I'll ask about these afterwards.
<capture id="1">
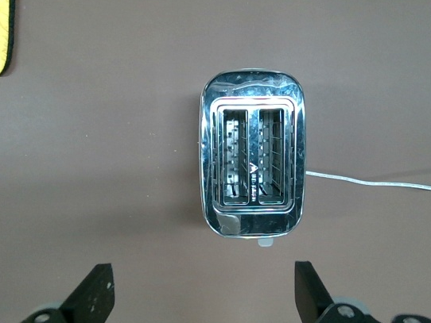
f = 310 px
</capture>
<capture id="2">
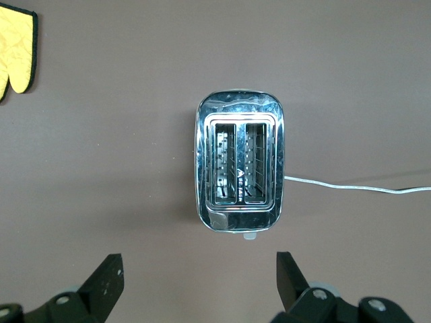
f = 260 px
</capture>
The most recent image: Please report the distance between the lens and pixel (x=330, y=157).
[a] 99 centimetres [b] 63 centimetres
b
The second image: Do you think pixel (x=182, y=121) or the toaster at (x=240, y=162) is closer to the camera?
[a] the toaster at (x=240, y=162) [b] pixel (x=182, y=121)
a
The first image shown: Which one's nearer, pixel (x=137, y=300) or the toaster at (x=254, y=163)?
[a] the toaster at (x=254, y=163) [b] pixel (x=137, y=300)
a
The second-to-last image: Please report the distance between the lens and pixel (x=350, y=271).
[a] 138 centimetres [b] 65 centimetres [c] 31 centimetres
b
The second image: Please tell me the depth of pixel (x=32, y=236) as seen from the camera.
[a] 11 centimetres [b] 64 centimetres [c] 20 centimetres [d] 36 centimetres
b
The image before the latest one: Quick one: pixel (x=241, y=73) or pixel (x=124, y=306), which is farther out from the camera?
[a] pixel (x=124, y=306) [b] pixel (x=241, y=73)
a
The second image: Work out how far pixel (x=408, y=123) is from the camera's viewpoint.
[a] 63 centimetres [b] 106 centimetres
a
